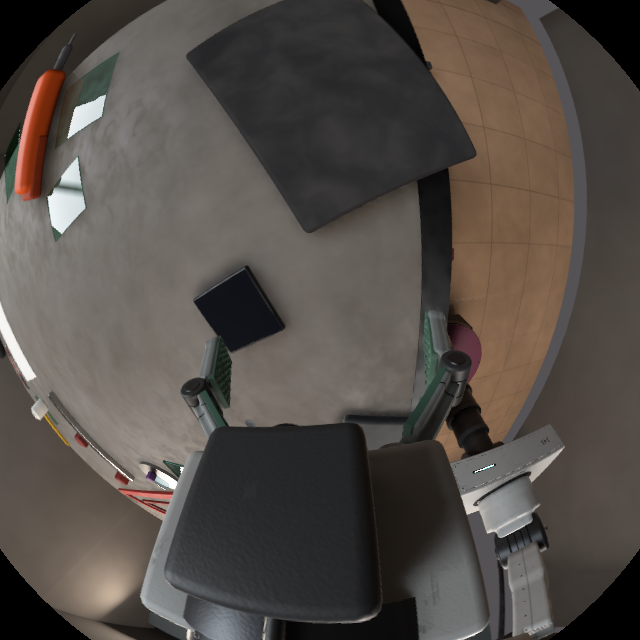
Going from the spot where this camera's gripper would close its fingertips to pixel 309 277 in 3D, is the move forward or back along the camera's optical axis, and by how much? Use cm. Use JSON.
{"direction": "forward", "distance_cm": 10.6}

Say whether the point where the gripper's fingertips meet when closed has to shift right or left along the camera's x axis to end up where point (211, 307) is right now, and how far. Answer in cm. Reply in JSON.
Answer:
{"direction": "left", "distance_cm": 13.6}

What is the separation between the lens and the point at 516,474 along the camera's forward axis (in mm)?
351

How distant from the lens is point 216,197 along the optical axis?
8.73 inches

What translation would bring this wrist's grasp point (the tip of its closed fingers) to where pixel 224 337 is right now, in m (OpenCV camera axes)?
(-0.126, 0.010, 0.134)

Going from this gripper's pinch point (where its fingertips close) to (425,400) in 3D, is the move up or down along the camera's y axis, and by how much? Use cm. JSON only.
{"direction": "down", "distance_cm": 1.8}

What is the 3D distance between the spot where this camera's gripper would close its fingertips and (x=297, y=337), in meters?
0.146

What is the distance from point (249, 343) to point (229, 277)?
89 millimetres

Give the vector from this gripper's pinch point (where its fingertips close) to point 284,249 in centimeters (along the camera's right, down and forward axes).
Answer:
(-4.0, -9.0, 9.2)

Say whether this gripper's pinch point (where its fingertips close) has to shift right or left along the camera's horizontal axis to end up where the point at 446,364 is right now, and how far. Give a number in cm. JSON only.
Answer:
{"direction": "right", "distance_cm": 5.6}

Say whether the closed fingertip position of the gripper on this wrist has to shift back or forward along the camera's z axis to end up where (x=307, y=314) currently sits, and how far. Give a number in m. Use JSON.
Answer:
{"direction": "forward", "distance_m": 0.127}

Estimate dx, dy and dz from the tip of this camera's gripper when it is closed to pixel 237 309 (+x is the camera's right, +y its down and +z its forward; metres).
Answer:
(-0.101, -0.025, 0.115)

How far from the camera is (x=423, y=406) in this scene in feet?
0.260

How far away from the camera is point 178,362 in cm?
32.9

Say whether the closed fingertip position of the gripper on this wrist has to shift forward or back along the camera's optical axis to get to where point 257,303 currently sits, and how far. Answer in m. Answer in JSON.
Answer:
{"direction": "forward", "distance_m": 0.111}

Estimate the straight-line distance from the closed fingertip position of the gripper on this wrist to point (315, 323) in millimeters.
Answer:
133

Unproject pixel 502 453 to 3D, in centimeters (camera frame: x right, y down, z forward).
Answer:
(47.1, 34.5, 41.5)

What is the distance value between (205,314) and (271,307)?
8.9 centimetres

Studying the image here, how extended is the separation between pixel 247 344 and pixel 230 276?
0.300 ft

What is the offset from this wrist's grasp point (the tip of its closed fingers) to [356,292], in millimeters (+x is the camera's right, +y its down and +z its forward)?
(41, -45, 113)
